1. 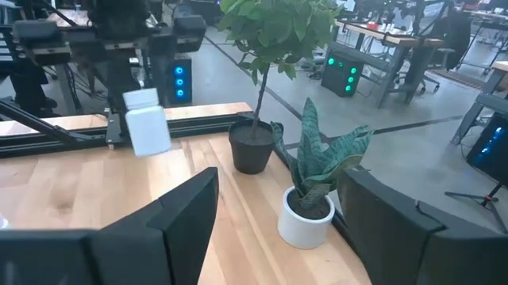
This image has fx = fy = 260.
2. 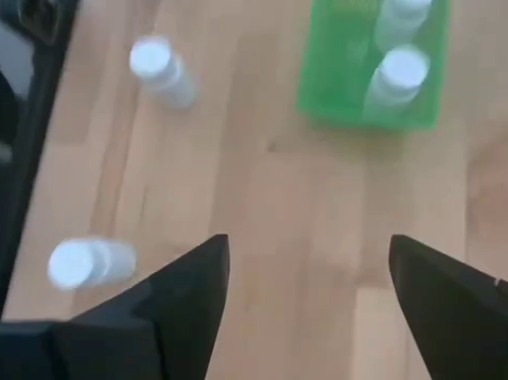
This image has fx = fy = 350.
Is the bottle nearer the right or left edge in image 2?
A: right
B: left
B
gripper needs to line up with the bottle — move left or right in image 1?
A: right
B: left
B
